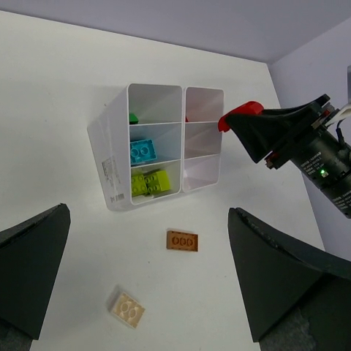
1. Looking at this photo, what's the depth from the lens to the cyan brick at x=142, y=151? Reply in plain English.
About 43.7 cm from the camera.
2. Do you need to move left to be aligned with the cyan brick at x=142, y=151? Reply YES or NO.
YES.
